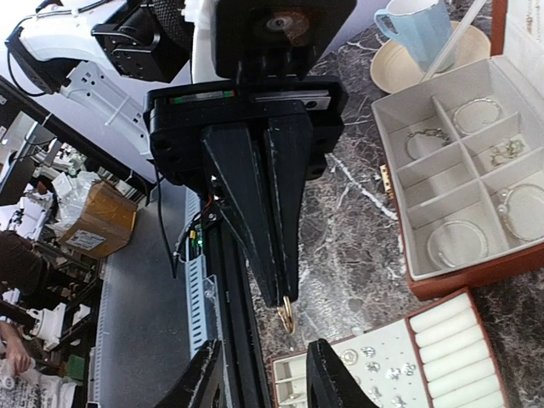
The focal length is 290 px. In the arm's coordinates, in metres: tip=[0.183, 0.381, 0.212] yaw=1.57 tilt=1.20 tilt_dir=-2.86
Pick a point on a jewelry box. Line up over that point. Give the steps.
Jewelry box: pixel (471, 186)
Where the gripper would land: (387, 368)
Gap right in the image: about 0.120 m
Gap up in the image: about 0.136 m
Image right, in the arm's axes = (cos(yaw), sin(yaw)) = (cos(1.57), sin(1.57)) = (0.001, 1.000)
Image up, in the arm's axes = (-sin(yaw), cos(yaw)) = (-1.000, 0.001)
Move = gap right * image right + gap up * image up = 0.120 * (0.001, 1.000) + 0.136 * (-1.000, 0.001) = (-0.136, 0.120) m
Target = tip + move = (0.183, 0.381) + (-0.136, 0.120) = (0.047, 0.501) m
Length of the move = sqrt((-0.136)^2 + 0.120^2) = 0.181 m
Lined up before moving (within 0.02 m)? 0.181 >= 0.02, so no
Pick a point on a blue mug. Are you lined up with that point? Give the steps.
Blue mug: pixel (420, 21)
Where the gripper would land: (387, 368)
Gap right in the image: about 0.173 m
Gap up in the image: about 0.339 m
Image right, in the arm's axes = (cos(yaw), sin(yaw)) = (cos(1.57), sin(1.57)) = (0.001, 1.000)
Image up, in the arm's axes = (-sin(yaw), cos(yaw)) = (-1.000, 0.001)
Move = gap right * image right + gap up * image up = 0.173 * (0.001, 1.000) + 0.339 * (-1.000, 0.001) = (-0.339, 0.173) m
Target = tip + move = (0.183, 0.381) + (-0.339, 0.173) = (-0.156, 0.554) m
Length of the move = sqrt((-0.339)^2 + 0.173^2) = 0.381 m
Lined up (within 0.02 m)? 0.381 >= 0.02, so no
